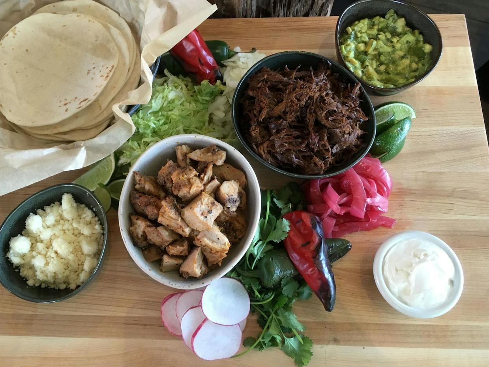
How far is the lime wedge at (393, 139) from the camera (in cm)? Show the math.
Edge pixels: (370, 152), (411, 123)
True span ≈ 5.9 cm
Apparent span = √((411 − 370)² + (152 − 123)²) = 50 px
Focal length ≈ 470 px
Depth = focal length × true span ÷ apparent span = 470 × 5.9 ÷ 50 = 55.5 cm
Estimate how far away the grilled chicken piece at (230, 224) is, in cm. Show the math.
Edge pixels: (222, 209), (243, 236)
True span ≈ 3.6 cm
Apparent span = √((243 − 222)² + (236 − 209)²) = 34 px
Depth = focal length × true span ÷ apparent span = 470 × 3.6 ÷ 34 = 49.8 cm
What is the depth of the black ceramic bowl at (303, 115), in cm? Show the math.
Edge pixels: (231, 114), (374, 114)
True span ≈ 16.7 cm
Apparent span = 374 − 231 = 143 px
Depth = focal length × true span ÷ apparent span = 470 × 16.7 ÷ 143 = 54.9 cm
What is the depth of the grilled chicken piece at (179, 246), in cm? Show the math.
Edge pixels: (165, 248), (190, 248)
True span ≈ 2.5 cm
Apparent span = 190 − 165 = 25 px
Depth = focal length × true span ÷ apparent span = 470 × 2.5 ÷ 25 = 47.0 cm
